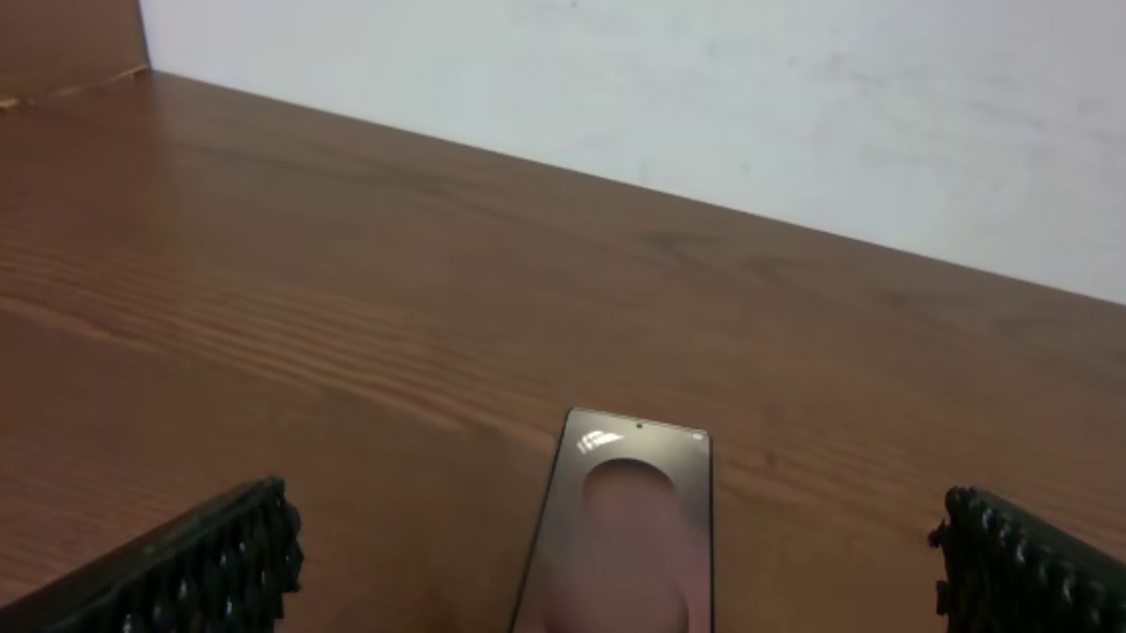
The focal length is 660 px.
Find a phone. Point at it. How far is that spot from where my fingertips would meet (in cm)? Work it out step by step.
Where the fingertips would meet: at (624, 523), depth ~ 9.5 cm
Phone: at (615, 589), depth ~ 26.2 cm
Ahead = object depth - fingertip depth = 26.2 - 9.5 = 16.7 cm
Right of the fingertips ~ -0.6 cm
Down from the fingertips ~ 8.6 cm
Total distance = sqrt(ahead**2 + right**2 + down**2) = sqrt(16.7**2 + (-0.6)**2 + 8.6**2) = 18.8 cm
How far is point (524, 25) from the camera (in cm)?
56.0
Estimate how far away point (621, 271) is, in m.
0.481
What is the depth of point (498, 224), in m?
0.504
